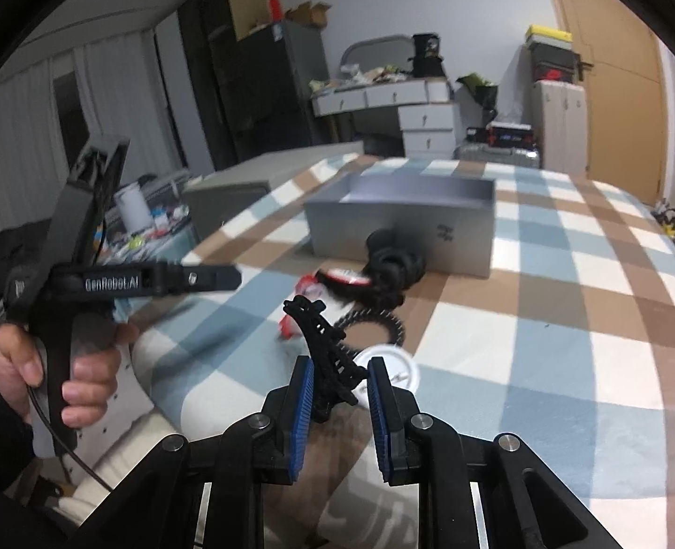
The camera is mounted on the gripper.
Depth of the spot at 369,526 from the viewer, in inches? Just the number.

3.6

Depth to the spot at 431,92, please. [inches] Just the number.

55.2

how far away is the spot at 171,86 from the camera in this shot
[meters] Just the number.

2.214

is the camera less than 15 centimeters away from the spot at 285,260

no

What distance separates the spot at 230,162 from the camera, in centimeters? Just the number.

254.1

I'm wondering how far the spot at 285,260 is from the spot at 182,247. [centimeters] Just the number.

67.1

